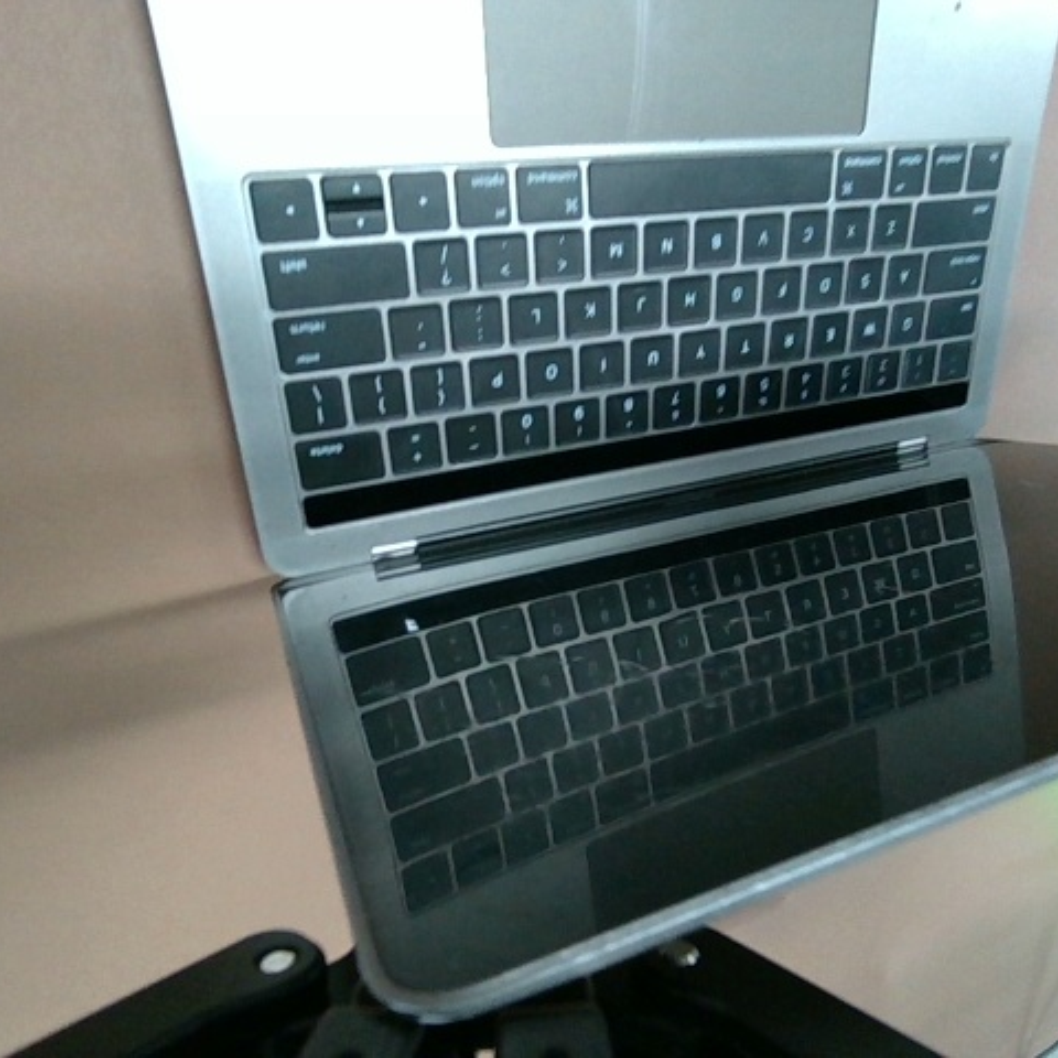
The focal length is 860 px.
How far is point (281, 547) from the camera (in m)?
0.271
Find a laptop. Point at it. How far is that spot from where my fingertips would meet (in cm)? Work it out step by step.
Where the fingertips would meet: at (506, 861), depth ~ 16.4 cm
Laptop: at (609, 298), depth ~ 28.2 cm
Forward = object depth - fingertip depth = 28.2 - 16.4 = 11.8 cm
Right of the fingertips ~ 2.7 cm
Down from the fingertips ~ -14.2 cm
Straight-line distance = sqrt(forward**2 + right**2 + down**2) = sqrt(11.8**2 + 2.7**2 + (-14.2)**2) = 18.7 cm
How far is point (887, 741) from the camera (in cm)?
14.6
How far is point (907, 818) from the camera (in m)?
0.125
